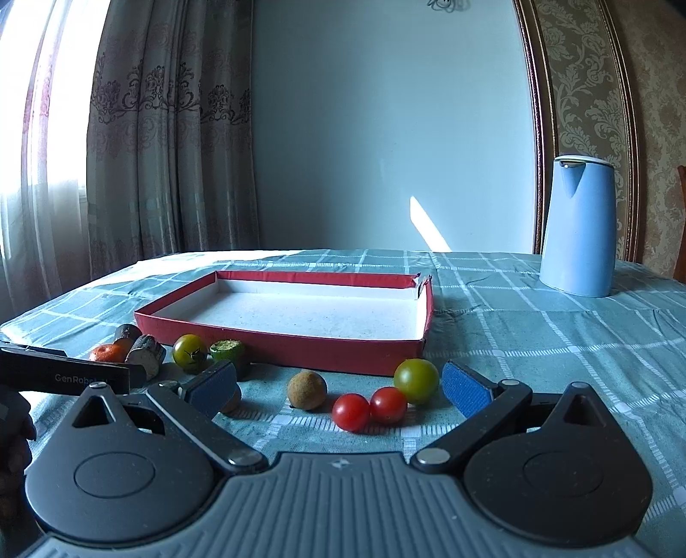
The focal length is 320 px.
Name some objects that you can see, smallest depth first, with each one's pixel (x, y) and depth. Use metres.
1. red cherry tomato: [350, 412]; 0.195 m
2. red cherry tomato: [388, 404]; 0.200 m
3. green tomato: [417, 379]; 0.215 m
4. brown round fruit: [307, 390]; 0.218 m
5. orange fruit: [113, 353]; 0.239 m
6. cut green fruit: [234, 351]; 0.260 m
7. green tomato: [189, 352]; 0.263 m
8. red cardboard box lid: [366, 323]; 0.365 m
9. blue pitcher: [579, 253]; 0.412 m
10. gray curtain: [169, 166]; 1.019 m

